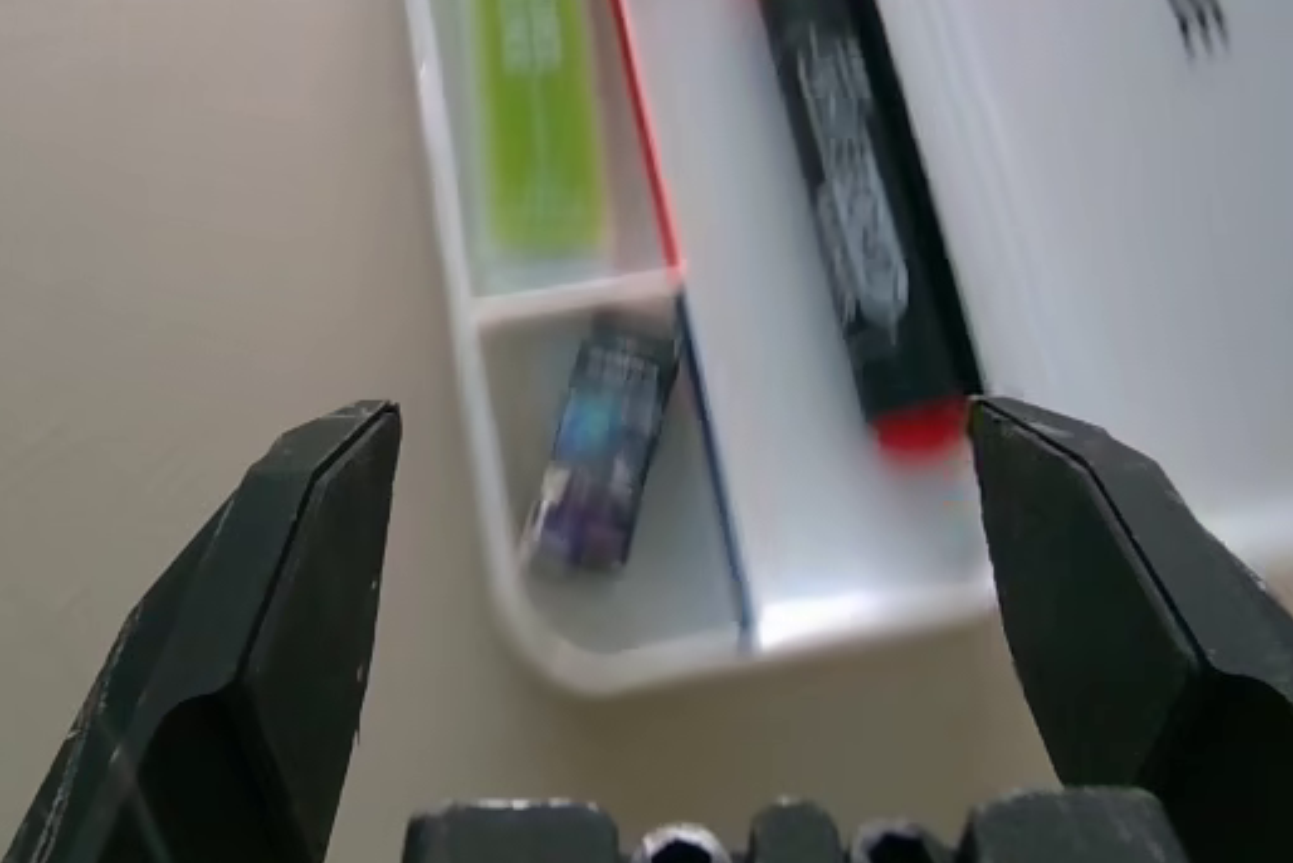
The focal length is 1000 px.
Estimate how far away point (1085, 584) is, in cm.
9.2
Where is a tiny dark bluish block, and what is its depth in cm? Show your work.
Position in the image: (602, 441)
Opposite edges: (571, 568), (637, 323)
Size in the image = √((637 − 571)² + (568 − 323)²) = 254 px
Real size ≈ 4.3 cm
Depth = focal length × real size / size in the image = 1000 × 4.3 / 254 = 16.9 cm
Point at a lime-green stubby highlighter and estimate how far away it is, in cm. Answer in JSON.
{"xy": [524, 56], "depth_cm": 18.1}
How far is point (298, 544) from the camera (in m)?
0.090
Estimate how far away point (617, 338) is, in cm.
16.9
